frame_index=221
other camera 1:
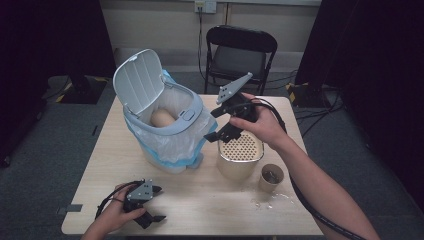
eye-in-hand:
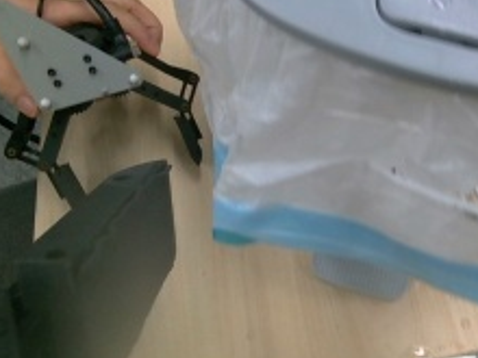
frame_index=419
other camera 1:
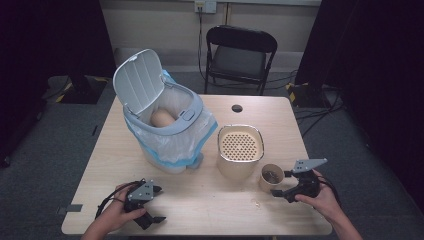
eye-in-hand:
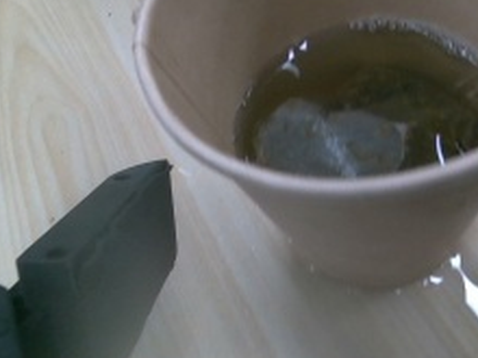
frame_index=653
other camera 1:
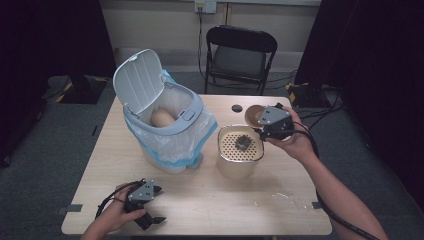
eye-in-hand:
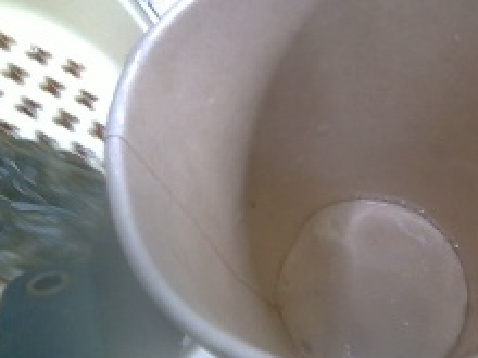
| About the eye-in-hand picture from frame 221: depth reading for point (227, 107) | 19 cm |
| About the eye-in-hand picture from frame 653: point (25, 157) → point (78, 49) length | 5 cm |
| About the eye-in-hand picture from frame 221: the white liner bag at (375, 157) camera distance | 16 cm |
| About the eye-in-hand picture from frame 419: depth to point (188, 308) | 14 cm |
